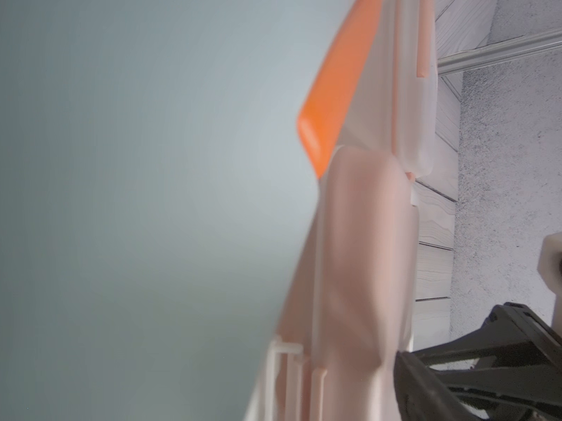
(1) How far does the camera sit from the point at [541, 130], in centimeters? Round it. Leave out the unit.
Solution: 50
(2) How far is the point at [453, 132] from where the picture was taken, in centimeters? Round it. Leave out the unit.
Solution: 60
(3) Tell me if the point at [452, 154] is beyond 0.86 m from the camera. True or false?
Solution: False.
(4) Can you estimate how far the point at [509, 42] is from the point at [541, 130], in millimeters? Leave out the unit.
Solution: 203
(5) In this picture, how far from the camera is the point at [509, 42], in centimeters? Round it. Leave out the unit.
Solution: 51
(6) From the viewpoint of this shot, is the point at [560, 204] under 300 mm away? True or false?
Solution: False.
